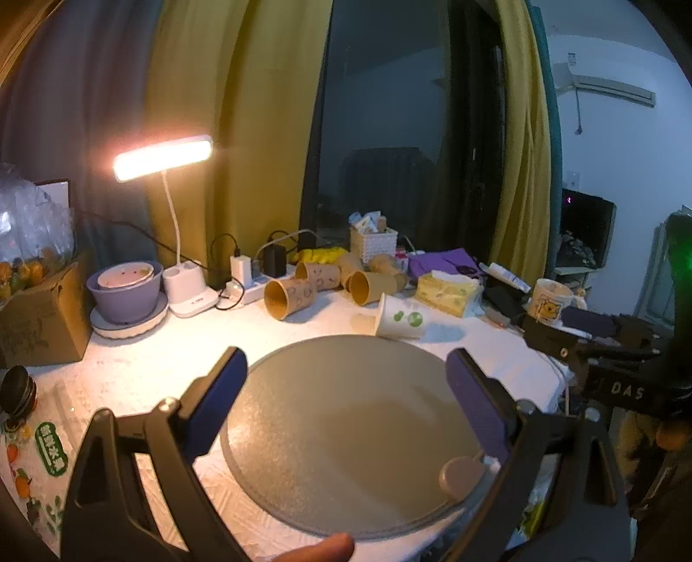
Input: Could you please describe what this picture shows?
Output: A gripper reaches over a white-covered table in a dim room, with a round grey mat, paper cups, a lit lamp and various household items in front of yellow and dark curtains.
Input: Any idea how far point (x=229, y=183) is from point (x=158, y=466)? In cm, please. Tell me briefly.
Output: Best guess: 50.5 centimeters.
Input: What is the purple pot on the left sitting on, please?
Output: The purple pot is sitting on a white saucer.
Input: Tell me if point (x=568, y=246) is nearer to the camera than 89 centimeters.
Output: no
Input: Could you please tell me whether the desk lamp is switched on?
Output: Yes, the desk lamp is switched on.
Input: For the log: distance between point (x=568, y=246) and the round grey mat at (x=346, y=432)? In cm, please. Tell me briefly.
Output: Just about 173.6 centimeters.
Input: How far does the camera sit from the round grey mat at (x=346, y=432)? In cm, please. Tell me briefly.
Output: Close to 25.8 centimeters.
